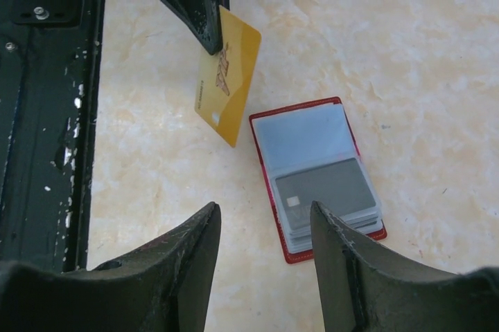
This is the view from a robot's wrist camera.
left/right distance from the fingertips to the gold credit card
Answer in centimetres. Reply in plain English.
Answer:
2.6 centimeters left to line up with the gold credit card.
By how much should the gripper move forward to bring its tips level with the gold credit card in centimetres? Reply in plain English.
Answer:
It's 9.4 centimeters.
